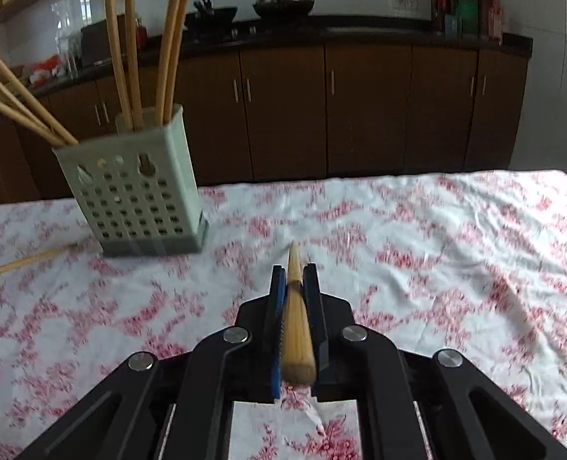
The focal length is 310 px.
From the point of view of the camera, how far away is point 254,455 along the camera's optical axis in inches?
6.24

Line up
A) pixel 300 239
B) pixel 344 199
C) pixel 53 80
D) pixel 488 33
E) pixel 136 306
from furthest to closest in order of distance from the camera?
pixel 53 80, pixel 488 33, pixel 344 199, pixel 300 239, pixel 136 306

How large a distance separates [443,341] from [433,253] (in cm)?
10.7

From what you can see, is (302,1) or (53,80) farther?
(53,80)

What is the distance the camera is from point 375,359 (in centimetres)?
7.1

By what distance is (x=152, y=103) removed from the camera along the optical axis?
1289mm

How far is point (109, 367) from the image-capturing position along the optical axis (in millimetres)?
208

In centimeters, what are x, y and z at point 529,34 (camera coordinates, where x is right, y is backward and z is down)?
(133.3, -99.5, -101.1)

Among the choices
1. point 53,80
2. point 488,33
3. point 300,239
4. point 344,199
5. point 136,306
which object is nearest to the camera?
point 136,306

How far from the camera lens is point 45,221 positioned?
1.250 ft

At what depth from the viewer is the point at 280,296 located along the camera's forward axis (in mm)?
104

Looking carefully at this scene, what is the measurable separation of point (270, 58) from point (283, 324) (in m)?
1.33

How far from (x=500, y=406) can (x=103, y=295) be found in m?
0.32

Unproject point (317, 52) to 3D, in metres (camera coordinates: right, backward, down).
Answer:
(0.143, -1.163, -0.763)

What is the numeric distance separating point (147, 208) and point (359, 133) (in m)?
1.31

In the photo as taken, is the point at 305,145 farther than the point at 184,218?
Yes

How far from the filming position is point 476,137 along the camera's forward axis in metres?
1.39

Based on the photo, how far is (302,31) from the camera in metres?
1.22

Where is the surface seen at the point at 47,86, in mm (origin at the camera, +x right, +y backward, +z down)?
(-1401, -1257, -781)

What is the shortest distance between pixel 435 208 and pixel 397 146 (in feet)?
4.03

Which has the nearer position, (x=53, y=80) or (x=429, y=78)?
(x=429, y=78)

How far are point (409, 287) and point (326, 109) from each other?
123.2cm

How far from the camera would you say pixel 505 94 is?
1.21 m
